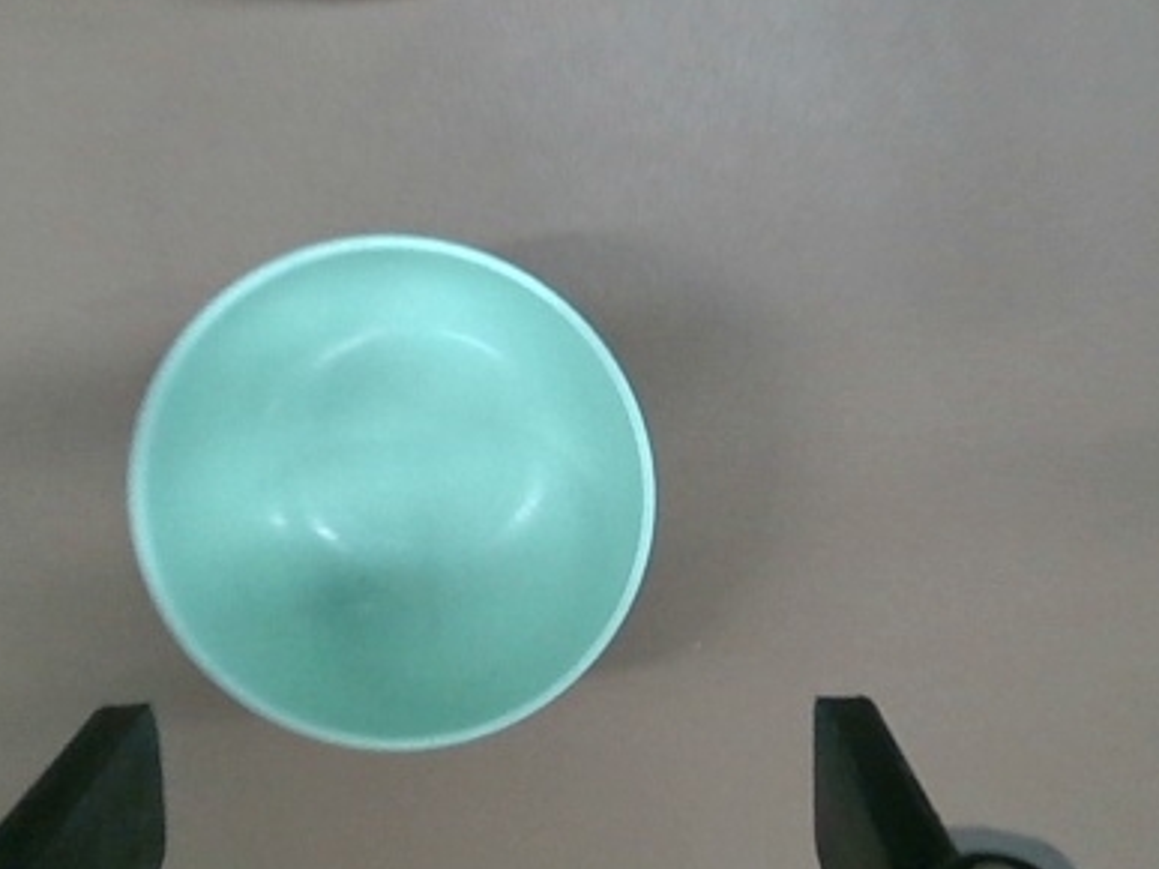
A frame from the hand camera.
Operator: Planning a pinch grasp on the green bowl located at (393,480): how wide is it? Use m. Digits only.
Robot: 0.135
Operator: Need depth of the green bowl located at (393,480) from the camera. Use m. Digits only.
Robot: 0.343
